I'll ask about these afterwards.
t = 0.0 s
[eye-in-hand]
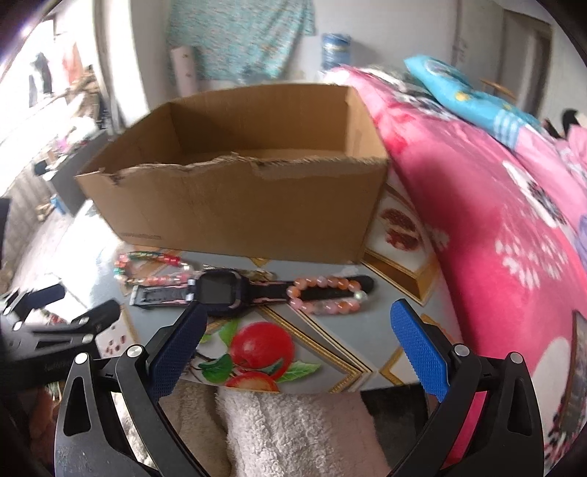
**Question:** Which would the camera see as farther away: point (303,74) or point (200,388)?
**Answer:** point (303,74)

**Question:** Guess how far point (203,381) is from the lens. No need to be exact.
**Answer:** around 14 centimeters

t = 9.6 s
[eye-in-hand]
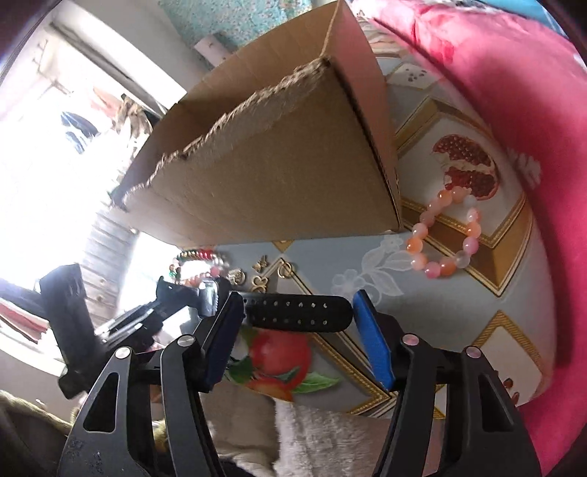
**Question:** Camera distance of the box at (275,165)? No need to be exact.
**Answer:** around 10 centimeters

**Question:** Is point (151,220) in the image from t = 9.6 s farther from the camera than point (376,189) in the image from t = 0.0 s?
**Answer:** yes

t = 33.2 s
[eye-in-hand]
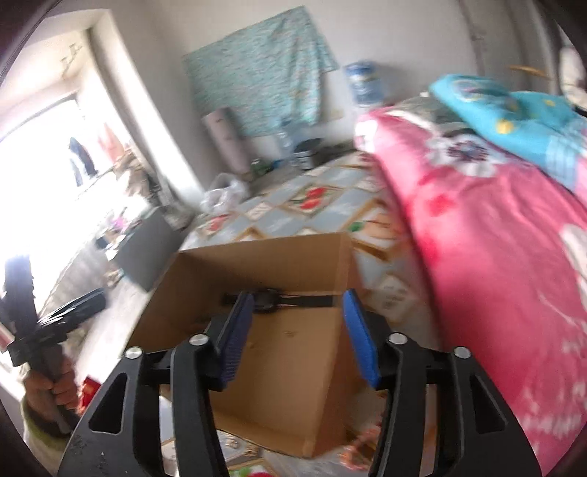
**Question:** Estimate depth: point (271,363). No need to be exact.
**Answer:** around 25 centimeters

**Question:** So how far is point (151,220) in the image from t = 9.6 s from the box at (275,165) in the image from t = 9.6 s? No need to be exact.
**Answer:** around 18 centimeters

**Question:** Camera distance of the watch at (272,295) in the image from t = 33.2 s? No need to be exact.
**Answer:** around 31 centimeters

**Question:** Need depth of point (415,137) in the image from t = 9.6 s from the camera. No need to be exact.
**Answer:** around 16 centimeters

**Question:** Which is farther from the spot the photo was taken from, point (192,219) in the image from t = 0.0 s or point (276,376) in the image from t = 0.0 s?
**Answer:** point (192,219) in the image from t = 0.0 s

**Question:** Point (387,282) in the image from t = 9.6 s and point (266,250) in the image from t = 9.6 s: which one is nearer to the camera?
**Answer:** point (387,282) in the image from t = 9.6 s

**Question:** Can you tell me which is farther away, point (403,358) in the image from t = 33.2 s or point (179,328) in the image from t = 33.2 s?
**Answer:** point (179,328) in the image from t = 33.2 s

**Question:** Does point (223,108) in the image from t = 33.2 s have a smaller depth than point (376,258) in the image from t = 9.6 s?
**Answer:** no

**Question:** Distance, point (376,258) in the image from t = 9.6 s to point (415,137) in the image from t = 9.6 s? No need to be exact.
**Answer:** around 11 centimeters

